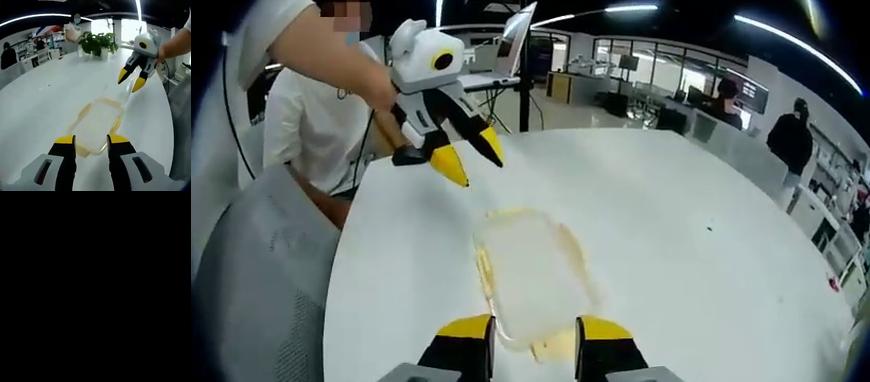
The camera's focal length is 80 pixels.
Need depth of the potted plant @ (x=98, y=43) from the camera.
1) 24.2 inches
2) 38.8 inches
3) 62.0 inches
1
Need depth of the white table @ (x=34, y=107) from the camera.
1) 10.6 inches
2) 19.7 inches
1
Need depth of pixel (x=160, y=94) from the camera.
1) 12.8 inches
2) 26.7 inches
3) 6.2 inches
1
Need depth of pixel (x=129, y=53) from the camera.
1) 181.8 inches
2) 90.1 inches
3) 44.7 inches
3
Need depth of pixel (x=137, y=35) from the camera.
1) 3.7 inches
2) 6.8 inches
2
Need depth of pixel (x=41, y=50) from the camera.
1) 38.5 inches
2) 81.9 inches
3) 18.1 inches
2
From where this photo was taken, how far away is pixel (x=103, y=98)?
1) 6.7 inches
2) 12.2 inches
2
How far into the scene is pixel (x=44, y=66), counting from the camera?
1) 4.2 inches
2) 7.9 inches
3) 14.8 inches
4) 27.8 inches
4
